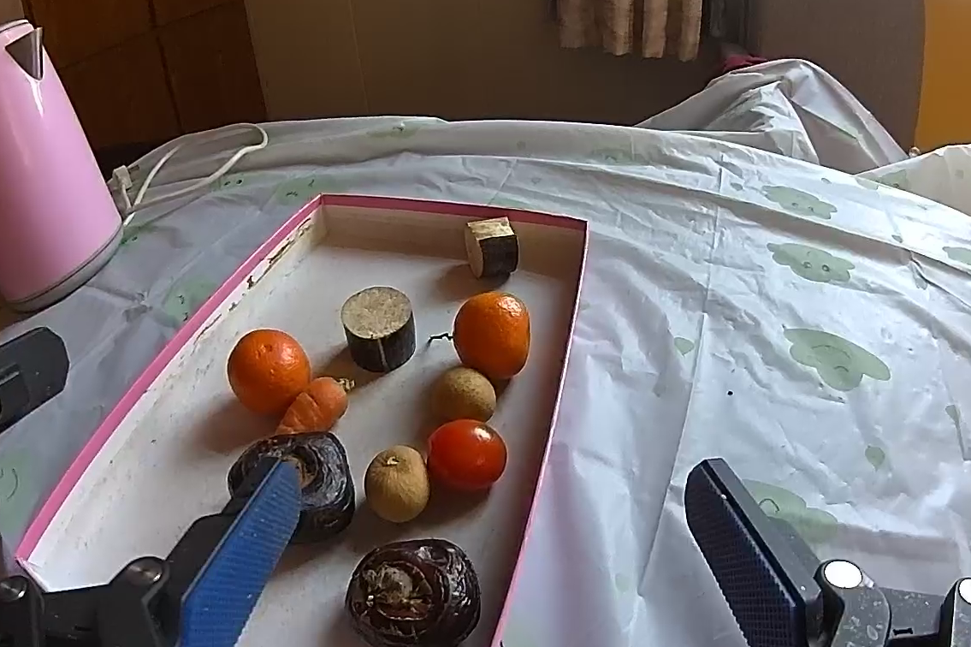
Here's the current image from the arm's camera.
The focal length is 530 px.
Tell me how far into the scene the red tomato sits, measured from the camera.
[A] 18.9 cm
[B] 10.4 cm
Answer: [A]
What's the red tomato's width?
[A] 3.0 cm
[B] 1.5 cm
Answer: [A]
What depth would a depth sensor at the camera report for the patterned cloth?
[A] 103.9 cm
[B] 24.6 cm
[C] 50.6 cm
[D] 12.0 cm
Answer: [B]
